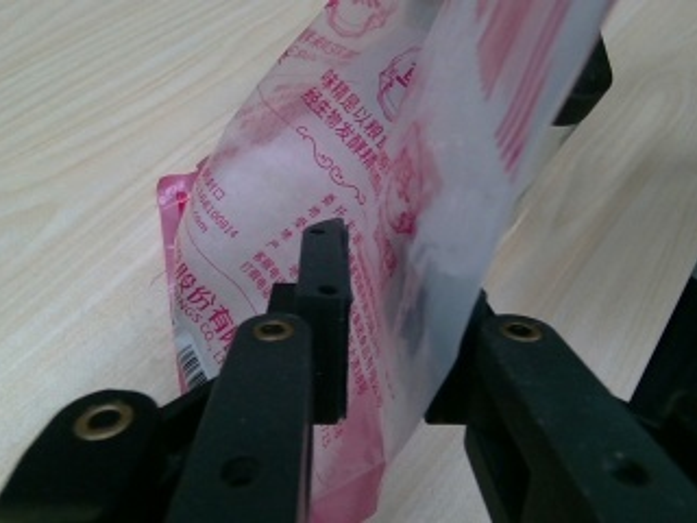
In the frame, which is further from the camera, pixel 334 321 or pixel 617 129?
pixel 617 129

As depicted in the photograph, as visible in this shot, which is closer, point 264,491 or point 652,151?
point 264,491

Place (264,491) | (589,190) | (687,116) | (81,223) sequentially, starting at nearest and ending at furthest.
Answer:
(264,491) → (81,223) → (589,190) → (687,116)

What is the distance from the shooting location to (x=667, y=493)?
4.7 centimetres

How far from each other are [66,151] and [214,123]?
0.231 feet

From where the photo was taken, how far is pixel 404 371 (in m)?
0.09

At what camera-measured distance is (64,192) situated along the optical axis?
0.21 metres

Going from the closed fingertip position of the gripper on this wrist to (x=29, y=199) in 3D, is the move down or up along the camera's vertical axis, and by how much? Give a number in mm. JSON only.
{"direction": "up", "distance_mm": 29}

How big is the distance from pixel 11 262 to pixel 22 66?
0.12m

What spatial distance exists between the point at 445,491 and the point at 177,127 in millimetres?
204

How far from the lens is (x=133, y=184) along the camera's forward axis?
21.6cm

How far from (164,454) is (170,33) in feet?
0.89

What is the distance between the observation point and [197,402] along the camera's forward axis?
0.07m

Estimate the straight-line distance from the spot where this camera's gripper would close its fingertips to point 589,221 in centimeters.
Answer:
18.0

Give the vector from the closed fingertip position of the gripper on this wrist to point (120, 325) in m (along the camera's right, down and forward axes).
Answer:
(-0.097, 0.023, 0.071)

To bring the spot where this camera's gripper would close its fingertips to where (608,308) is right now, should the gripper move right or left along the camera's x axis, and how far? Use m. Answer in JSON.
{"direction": "right", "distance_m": 0.114}

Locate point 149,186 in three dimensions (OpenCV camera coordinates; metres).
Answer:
(-0.092, -0.035, 0.216)

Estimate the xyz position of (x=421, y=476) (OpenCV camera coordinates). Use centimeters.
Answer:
(2.7, 7.9, 17.4)

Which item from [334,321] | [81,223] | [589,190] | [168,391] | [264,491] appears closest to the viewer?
[264,491]

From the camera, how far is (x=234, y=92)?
9.93 inches

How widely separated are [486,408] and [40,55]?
0.28m

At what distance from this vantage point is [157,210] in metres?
0.21

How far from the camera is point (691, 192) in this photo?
268 mm

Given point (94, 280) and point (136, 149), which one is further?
point (136, 149)

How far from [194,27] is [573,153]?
0.755 feet

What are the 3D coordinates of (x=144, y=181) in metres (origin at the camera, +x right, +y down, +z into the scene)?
(-0.095, -0.037, 0.217)

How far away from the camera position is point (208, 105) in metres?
0.24
